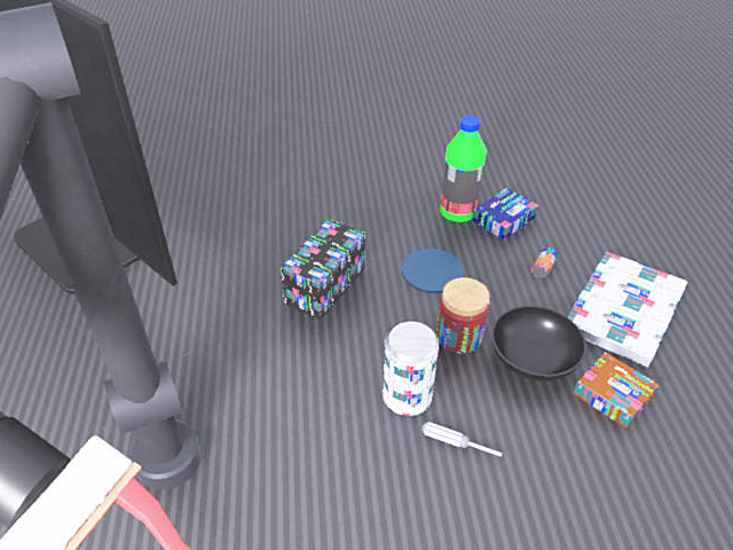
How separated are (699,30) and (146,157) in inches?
54.96

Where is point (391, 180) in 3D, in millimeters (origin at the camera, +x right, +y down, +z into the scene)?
(46, -180, 1276)

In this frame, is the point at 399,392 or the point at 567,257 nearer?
the point at 399,392

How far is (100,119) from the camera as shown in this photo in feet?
2.589

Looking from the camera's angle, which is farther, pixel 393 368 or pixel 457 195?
pixel 457 195

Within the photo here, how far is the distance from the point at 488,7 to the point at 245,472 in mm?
1486

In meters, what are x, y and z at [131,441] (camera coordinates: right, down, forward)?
(-0.310, 0.220, 0.862)

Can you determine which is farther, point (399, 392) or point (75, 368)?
point (75, 368)

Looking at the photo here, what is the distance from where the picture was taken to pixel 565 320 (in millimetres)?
976

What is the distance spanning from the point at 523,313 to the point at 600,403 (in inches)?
6.56

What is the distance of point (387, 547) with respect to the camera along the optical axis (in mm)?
770

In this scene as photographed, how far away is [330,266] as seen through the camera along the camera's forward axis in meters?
0.990

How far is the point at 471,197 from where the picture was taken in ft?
3.793

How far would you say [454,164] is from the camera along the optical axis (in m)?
1.114

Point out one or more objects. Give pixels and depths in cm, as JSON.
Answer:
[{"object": "can", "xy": [410, 368], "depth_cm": 82.3}, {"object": "coaster", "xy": [431, 269], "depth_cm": 109.5}, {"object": "box", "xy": [505, 213], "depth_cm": 116.3}, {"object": "bowl", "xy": [538, 343], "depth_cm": 98.7}]

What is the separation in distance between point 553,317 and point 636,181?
438mm

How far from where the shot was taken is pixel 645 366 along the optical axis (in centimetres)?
96.4

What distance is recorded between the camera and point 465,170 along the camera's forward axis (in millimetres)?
1113
